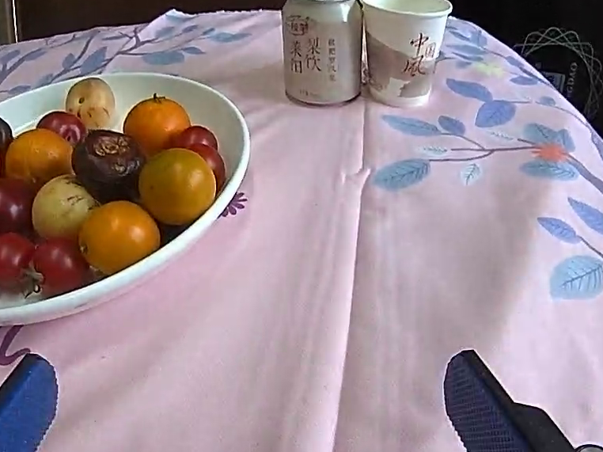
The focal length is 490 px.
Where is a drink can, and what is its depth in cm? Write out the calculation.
Location: (323, 43)
Edge pixels: (282, 44), (361, 44)
Size in pixels = 361 - 282 = 79 px
True size ≈ 6.1 cm
Depth = focal length · true size / size in pixels = 490 · 6.1 / 79 = 37.8 cm
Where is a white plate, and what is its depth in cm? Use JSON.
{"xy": [226, 113], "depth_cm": 31.7}
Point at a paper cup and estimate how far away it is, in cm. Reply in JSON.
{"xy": [404, 46], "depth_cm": 33.2}
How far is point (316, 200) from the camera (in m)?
0.289
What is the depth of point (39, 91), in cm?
37.4
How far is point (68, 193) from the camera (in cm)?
24.0
